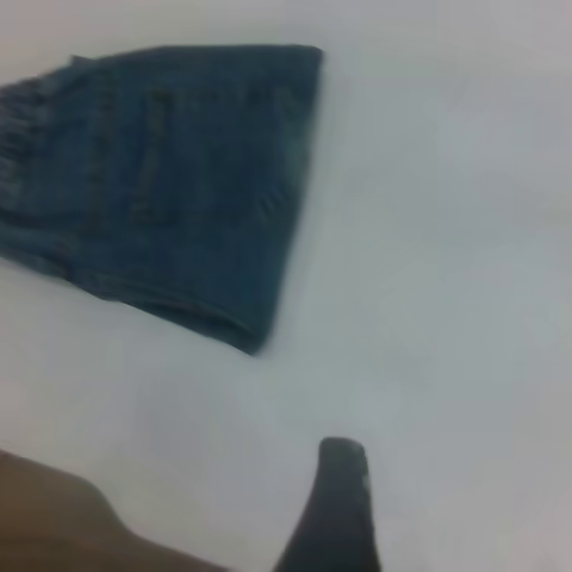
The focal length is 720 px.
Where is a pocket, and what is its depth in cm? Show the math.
Location: (215, 148)
Edges: (142, 156), (285, 156)
Size in the image = 285 − 142 = 143 px
True size ≈ 11.9 cm
Distance from the camera = focal length × true size / size in the image = 720 × 11.9 / 143 = 59.9 cm
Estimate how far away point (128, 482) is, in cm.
53.7
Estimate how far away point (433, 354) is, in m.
0.539
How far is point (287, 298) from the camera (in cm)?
56.7
